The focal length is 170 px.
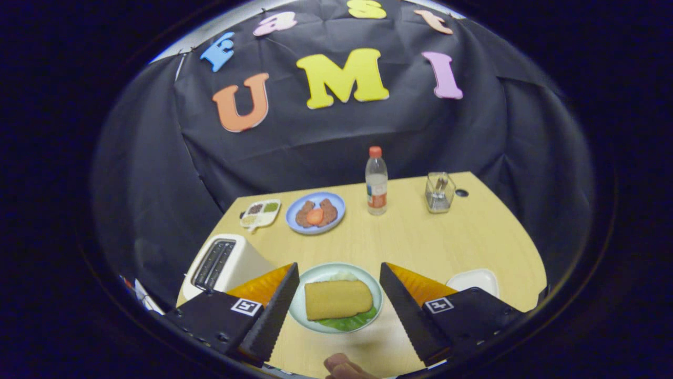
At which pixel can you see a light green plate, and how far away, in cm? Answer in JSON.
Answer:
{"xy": [310, 279], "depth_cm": 33.2}

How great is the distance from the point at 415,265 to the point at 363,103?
2.325 ft

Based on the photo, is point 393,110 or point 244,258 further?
point 393,110

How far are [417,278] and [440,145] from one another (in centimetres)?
82.3

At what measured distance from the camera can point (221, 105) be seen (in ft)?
1.846

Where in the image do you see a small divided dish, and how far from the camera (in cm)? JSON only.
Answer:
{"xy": [260, 213], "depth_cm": 58.4}

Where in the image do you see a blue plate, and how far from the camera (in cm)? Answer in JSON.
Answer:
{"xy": [315, 211], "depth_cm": 54.4}

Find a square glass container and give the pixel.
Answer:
(439,192)

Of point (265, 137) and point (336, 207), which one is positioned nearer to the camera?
point (336, 207)

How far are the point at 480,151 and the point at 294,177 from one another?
1050 mm

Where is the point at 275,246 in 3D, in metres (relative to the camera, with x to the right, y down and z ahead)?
(-0.196, 0.184, 0.455)

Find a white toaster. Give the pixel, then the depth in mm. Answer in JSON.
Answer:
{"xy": [225, 263], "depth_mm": 228}

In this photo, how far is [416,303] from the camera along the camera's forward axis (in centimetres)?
6.9

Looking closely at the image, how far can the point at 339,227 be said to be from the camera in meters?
0.505

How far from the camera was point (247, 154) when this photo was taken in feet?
2.391

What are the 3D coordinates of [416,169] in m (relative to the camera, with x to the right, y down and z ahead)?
(0.378, -0.133, 0.794)

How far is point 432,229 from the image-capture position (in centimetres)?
42.6

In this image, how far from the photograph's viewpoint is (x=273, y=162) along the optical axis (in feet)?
2.529

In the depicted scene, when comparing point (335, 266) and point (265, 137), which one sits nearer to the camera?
point (335, 266)

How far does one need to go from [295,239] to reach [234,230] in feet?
0.887

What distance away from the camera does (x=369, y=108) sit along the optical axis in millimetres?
644

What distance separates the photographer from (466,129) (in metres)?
0.630

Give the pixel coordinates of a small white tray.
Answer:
(476, 280)
